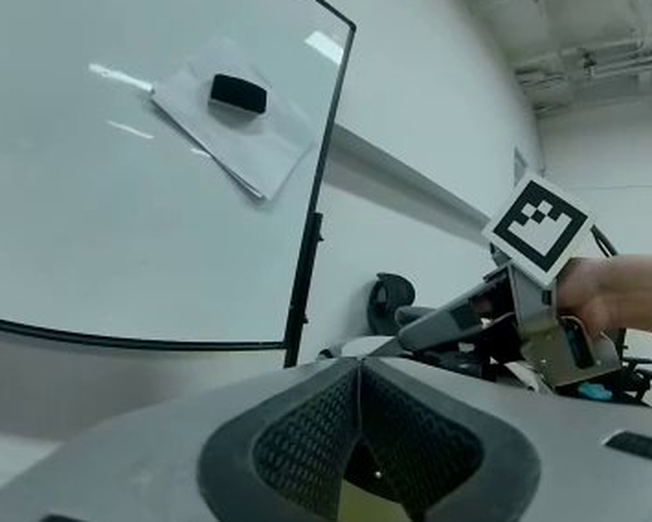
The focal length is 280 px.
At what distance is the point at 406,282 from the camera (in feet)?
4.130

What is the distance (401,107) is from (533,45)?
1.866 m

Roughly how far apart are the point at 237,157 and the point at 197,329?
34.1 centimetres

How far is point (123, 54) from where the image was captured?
0.348 metres

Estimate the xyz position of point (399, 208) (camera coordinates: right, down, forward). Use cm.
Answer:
(34.7, -24.5, 126.2)

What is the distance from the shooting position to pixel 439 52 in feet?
3.687

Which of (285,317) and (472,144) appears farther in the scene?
(472,144)

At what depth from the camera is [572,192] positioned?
213.7 centimetres

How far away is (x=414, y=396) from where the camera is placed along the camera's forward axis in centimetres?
8.3

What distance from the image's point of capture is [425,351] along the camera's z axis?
0.224 meters

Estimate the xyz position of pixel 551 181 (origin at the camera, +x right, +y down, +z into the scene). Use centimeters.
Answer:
(238.3, -79.1, 230.6)

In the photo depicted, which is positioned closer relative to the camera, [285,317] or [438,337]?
[438,337]

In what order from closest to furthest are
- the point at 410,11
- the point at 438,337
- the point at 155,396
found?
the point at 438,337 < the point at 155,396 < the point at 410,11

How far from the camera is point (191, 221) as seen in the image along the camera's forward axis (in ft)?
1.578

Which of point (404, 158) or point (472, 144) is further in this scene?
point (472, 144)

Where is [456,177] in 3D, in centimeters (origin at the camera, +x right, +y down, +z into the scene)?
(67.1, -42.3, 128.9)

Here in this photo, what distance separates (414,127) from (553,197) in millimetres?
1049

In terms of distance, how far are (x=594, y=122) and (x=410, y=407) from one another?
11.771ft

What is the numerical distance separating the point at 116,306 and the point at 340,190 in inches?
32.37

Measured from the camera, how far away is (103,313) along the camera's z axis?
0.413 meters

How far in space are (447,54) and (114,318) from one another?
1755mm

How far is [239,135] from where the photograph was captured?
1.644ft

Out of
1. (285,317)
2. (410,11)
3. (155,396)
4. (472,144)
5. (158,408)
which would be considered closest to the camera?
(158,408)
